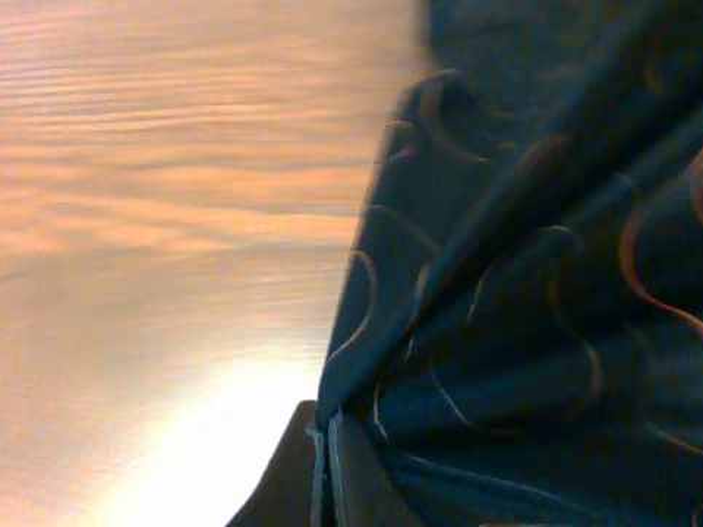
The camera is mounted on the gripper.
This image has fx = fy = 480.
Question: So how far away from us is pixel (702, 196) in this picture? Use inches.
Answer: Roughly 9.2 in from the viewpoint.

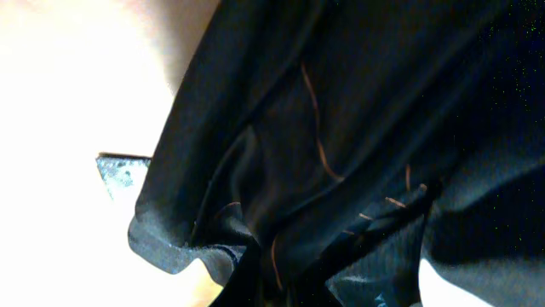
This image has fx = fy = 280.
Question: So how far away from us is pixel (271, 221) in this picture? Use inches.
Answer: Roughly 3.8 in from the viewpoint.

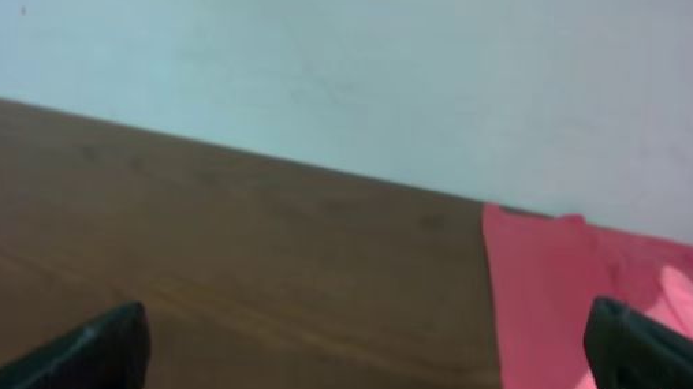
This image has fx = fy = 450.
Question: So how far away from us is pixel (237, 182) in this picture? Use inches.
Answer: Roughly 25.5 in from the viewpoint.

